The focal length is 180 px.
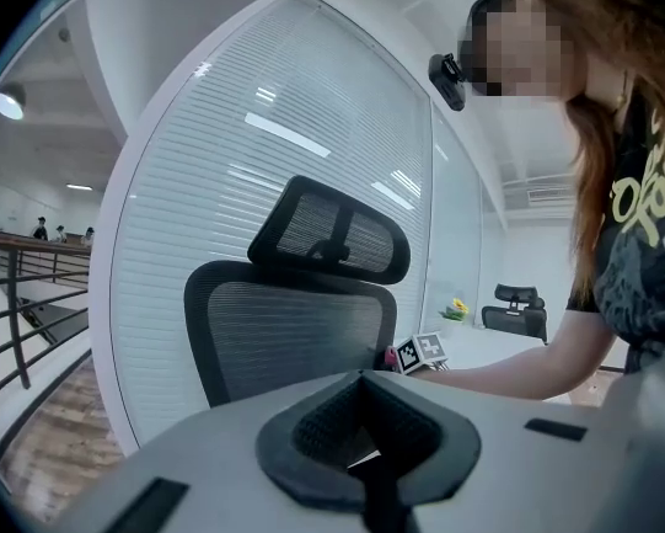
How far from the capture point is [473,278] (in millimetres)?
1315

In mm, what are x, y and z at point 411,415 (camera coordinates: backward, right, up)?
(-58, 30, -60)

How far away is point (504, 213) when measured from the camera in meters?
2.435

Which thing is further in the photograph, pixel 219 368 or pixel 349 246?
pixel 349 246

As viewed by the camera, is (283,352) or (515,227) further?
(515,227)

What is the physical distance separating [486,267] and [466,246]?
0.736 meters

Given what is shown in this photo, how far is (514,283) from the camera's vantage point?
8.158 ft

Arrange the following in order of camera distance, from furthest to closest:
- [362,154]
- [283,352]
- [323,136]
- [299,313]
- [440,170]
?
1. [440,170]
2. [362,154]
3. [323,136]
4. [299,313]
5. [283,352]

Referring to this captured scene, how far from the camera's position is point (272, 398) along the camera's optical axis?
77 mm

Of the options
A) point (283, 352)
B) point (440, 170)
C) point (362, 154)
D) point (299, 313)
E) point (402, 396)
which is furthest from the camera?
point (440, 170)

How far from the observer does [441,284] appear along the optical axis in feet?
3.076

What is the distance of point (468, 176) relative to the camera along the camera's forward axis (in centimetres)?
129.4

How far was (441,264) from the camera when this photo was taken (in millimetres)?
934

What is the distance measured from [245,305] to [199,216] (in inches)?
9.00

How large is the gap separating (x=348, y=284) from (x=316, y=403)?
416mm

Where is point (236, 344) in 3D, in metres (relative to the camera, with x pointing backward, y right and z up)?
(-0.309, -0.177, -0.138)

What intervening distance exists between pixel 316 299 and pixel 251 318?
0.149 metres

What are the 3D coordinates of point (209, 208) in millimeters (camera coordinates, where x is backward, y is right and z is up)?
(-380, -278, 130)

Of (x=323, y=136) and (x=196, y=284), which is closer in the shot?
(x=196, y=284)

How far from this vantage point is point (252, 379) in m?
0.307

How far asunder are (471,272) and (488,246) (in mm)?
752

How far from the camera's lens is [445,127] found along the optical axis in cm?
106.6

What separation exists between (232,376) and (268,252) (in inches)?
9.07
